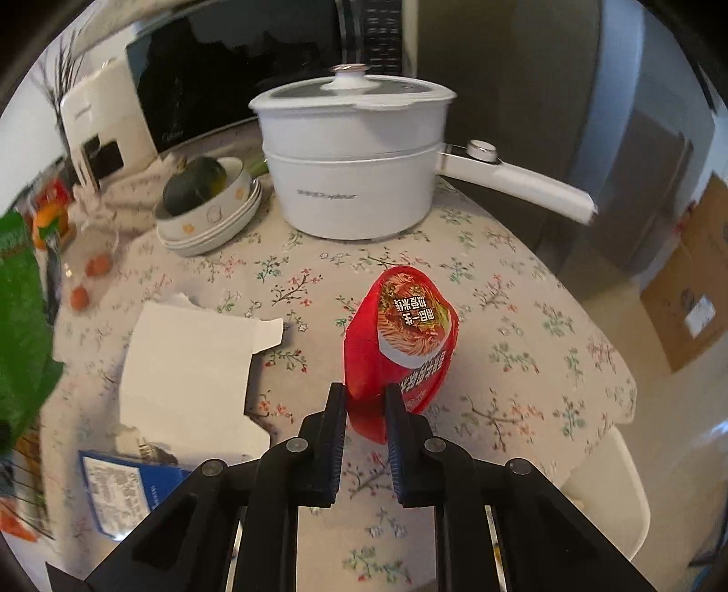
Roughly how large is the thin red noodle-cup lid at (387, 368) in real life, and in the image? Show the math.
Physical span ≈ 8.5 cm
Edge pixels: (353, 429), (434, 285)
Span in pixels = √((434 - 353)² + (429 - 285)²) = 165 px
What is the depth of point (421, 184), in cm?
28.3
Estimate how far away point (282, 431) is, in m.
0.21
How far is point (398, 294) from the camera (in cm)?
13.6
